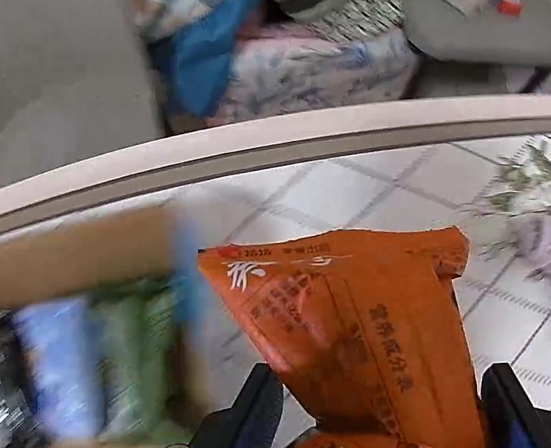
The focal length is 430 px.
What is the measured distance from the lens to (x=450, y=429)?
0.288 feet

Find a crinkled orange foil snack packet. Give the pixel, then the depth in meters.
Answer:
[369, 334], 0.092 meters

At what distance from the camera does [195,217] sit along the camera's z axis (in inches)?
13.04

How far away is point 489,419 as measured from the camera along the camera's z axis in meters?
0.09

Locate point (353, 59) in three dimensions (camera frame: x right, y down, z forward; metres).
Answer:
(0.148, -0.346, 0.840)

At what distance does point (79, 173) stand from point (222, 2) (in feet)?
1.58

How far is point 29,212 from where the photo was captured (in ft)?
1.12

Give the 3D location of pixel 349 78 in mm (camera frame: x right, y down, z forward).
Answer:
(152, -323, 897)

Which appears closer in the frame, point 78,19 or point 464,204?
point 464,204

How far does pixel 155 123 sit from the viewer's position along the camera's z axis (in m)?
0.69

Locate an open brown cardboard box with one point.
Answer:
(27,398)

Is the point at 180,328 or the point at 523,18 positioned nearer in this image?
the point at 180,328

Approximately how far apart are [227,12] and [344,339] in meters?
0.72

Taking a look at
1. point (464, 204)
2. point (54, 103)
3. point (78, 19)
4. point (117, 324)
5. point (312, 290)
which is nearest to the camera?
point (312, 290)

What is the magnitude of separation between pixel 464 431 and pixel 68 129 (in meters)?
0.77

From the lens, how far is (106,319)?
26.2 centimetres

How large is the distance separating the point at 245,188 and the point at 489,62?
690 millimetres

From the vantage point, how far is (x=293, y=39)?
0.82 metres

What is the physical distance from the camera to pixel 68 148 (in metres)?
0.68
